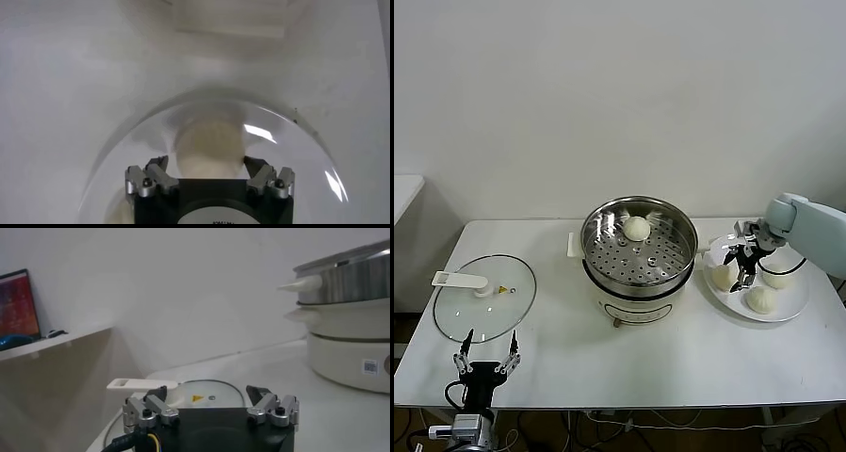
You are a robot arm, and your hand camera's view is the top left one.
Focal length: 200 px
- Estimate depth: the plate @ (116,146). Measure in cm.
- 22.7 centimetres.
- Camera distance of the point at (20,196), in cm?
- 23.2 centimetres.
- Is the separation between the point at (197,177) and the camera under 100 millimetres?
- No.
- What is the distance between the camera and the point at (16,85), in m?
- 0.252 metres.
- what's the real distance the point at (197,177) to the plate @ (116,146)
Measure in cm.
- 10.1 centimetres.
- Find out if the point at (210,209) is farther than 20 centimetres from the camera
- No.
